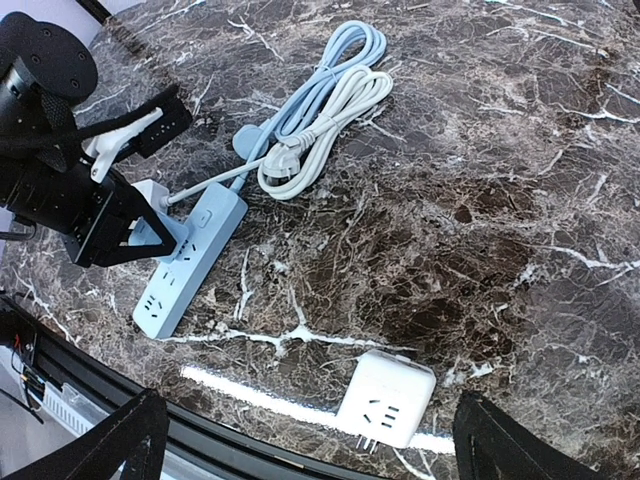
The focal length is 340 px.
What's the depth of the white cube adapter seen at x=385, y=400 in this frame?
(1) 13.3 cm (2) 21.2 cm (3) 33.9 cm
2
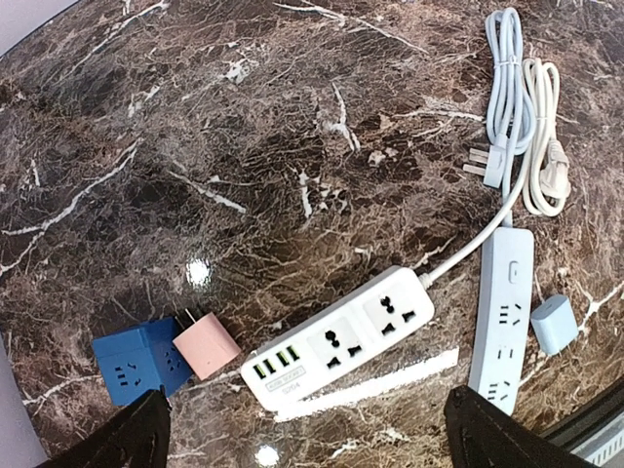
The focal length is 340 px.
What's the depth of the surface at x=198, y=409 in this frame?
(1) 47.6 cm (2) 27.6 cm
2
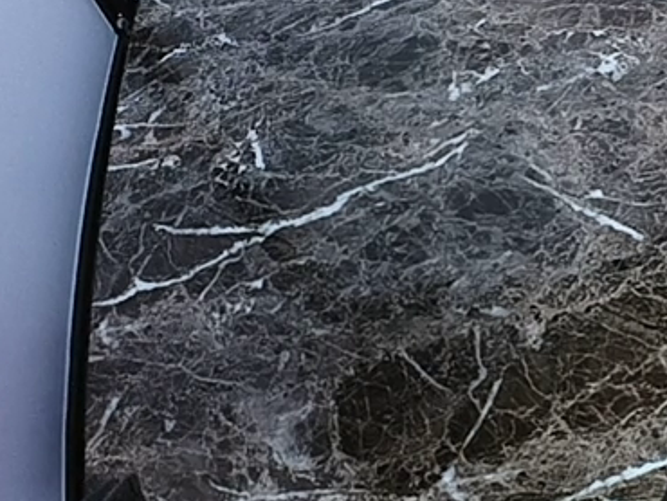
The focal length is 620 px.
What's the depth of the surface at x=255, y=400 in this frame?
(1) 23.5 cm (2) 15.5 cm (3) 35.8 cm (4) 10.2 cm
3
